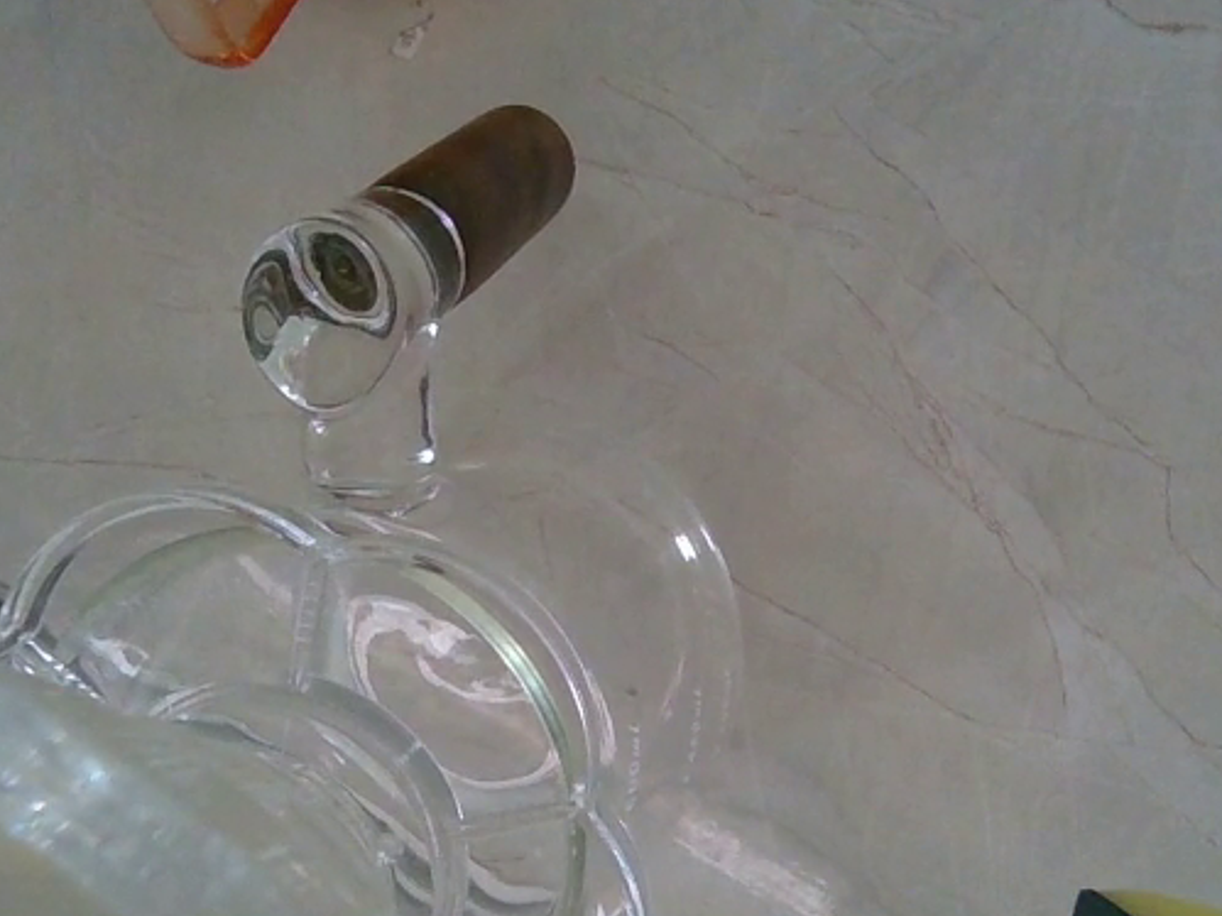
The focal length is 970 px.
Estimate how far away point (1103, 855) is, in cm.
22.1
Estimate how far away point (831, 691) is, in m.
0.223
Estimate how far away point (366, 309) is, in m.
0.117
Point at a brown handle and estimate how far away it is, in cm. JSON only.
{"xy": [500, 172], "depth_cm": 15.4}
